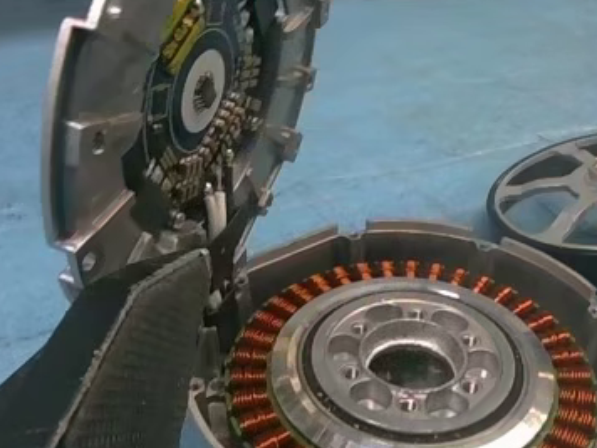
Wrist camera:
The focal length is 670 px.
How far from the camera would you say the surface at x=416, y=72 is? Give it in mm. about 365 mm
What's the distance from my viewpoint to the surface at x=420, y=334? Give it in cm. about 14.2 cm
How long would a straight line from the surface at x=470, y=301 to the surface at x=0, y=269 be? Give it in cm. about 14.7 cm
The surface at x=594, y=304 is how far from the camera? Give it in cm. about 14.0 cm
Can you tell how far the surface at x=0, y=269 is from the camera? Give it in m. about 0.214 m
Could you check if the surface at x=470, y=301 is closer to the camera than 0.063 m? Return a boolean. false
